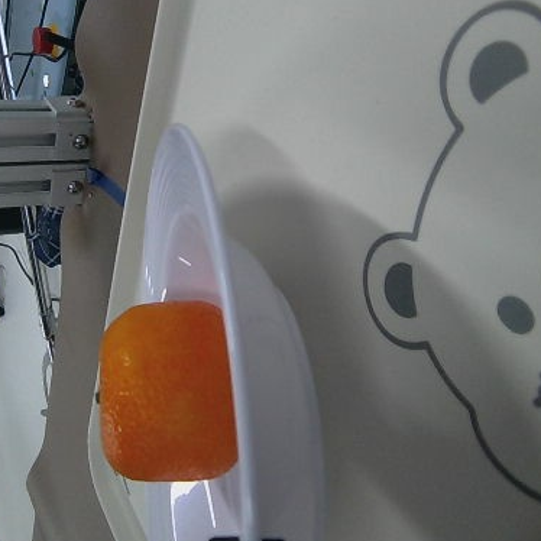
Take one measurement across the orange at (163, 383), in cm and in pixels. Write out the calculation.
Physical span ~ 5.6 cm
Edges: (155, 302), (173, 481)
Span in the image = sqrt((173 - 155)**2 + (481 - 302)**2) = 180 px
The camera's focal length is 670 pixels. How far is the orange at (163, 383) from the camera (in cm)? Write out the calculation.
Distance = focal length * physical span / span in the image = 670 * 5.6 / 180 = 20.8 cm
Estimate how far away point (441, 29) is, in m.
0.19
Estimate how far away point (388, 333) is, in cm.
21.2
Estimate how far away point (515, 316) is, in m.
0.17
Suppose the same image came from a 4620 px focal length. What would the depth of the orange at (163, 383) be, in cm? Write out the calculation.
Distance = focal length * physical span / span in the image = 4620 * 5.6 / 180 = 143.7 cm
